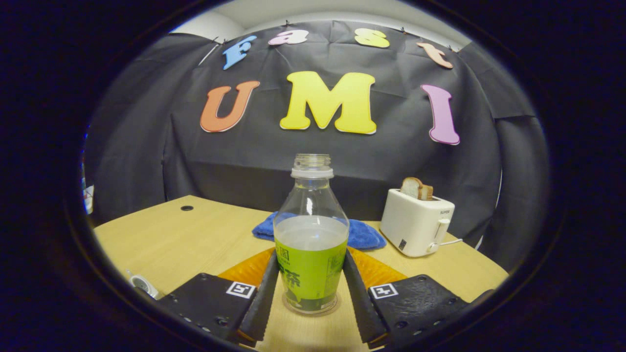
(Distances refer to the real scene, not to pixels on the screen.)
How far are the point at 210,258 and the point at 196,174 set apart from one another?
1.959ft

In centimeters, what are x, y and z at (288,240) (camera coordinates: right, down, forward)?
(-1.9, 4.9, 10.4)

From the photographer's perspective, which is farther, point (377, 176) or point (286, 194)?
point (286, 194)

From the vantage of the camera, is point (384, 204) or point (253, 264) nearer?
point (253, 264)

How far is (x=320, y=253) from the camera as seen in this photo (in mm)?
99

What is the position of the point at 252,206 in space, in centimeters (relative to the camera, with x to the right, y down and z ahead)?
(-25.5, 12.3, 59.8)

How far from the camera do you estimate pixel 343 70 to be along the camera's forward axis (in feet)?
1.66

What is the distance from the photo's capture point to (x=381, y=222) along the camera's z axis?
46.7 centimetres

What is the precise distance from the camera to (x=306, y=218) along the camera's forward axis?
108 millimetres

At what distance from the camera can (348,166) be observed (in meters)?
0.53

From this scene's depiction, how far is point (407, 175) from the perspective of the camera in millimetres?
487

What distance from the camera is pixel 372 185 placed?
0.51m

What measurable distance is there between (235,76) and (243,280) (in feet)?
3.20

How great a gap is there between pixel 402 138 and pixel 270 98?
55.9 centimetres

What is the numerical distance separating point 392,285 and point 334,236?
58 mm

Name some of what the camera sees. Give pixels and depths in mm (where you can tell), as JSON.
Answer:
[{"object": "round coaster", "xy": [313, 313]}, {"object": "water bottle", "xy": [311, 244]}, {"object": "folded blue towel", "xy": [364, 234], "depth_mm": 381}, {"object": "white toaster", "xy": [415, 222], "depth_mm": 294}]

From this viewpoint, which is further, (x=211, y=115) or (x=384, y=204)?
(x=211, y=115)

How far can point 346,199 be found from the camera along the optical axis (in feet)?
1.76
